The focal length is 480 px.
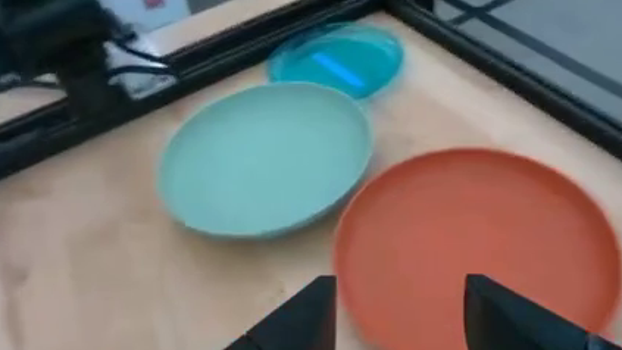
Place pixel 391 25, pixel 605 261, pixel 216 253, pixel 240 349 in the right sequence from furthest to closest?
pixel 391 25
pixel 216 253
pixel 605 261
pixel 240 349

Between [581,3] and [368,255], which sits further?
[581,3]

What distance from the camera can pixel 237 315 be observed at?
0.351 m

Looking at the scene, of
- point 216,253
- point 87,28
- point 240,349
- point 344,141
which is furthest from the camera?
point 87,28

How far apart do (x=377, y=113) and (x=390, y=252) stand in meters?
0.176

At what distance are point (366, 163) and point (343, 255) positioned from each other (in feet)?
0.291

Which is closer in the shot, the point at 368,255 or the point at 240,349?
the point at 240,349

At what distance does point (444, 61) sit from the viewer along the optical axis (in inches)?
20.64

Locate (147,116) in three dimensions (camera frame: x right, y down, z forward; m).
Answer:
(-0.177, -0.062, 0.550)

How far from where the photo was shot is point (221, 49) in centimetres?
60.4

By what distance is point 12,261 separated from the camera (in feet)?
1.423

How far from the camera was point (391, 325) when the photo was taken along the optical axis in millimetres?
309

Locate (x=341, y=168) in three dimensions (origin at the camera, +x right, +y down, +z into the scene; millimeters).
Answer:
(28, -5, 423)

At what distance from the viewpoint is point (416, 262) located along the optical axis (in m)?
0.343

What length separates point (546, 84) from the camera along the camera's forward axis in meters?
0.446

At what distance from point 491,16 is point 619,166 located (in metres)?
1.915

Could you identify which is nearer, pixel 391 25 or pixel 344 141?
pixel 344 141

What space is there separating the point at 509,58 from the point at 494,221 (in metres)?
0.210

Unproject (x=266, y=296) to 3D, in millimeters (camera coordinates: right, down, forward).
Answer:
(-32, 91, 359)

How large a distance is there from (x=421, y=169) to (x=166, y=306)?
0.225 m

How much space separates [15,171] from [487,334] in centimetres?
54.8

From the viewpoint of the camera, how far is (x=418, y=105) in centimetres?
48.1

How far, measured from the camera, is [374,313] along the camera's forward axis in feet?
1.035
